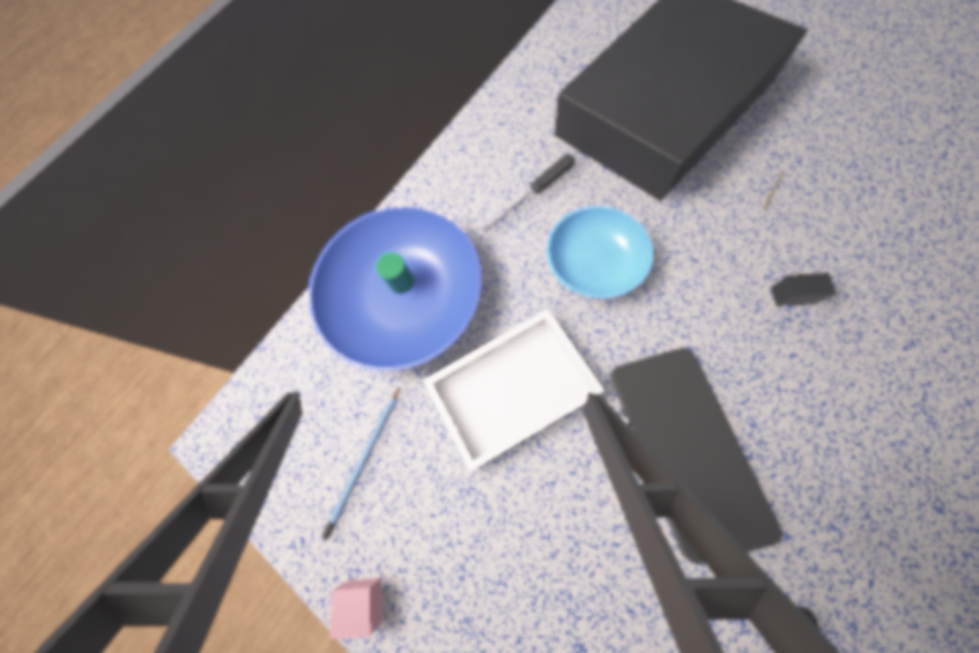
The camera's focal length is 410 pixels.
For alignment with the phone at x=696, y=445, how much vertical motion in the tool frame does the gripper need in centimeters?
Down 18.7 centimetres
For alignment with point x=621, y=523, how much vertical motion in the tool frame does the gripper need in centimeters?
Down 23.9 centimetres
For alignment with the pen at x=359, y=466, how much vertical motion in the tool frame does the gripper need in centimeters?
Down 22.9 centimetres
